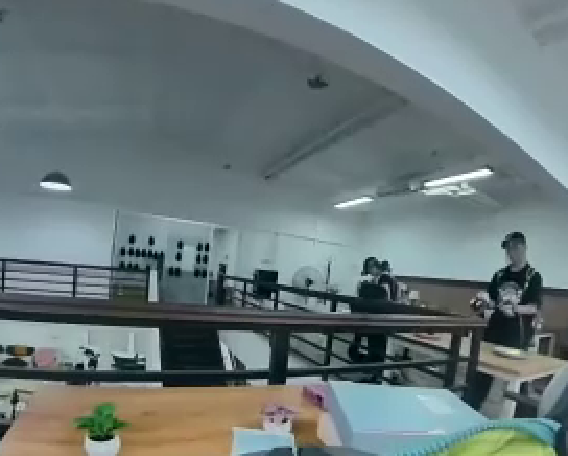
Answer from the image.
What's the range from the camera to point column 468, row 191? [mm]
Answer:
4507 millimetres
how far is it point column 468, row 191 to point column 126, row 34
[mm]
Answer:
4882 millimetres
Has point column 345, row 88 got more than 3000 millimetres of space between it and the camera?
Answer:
Yes
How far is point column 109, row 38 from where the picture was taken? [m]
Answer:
2.959 metres
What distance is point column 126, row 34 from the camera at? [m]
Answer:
2.929 metres
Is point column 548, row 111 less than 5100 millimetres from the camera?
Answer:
Yes
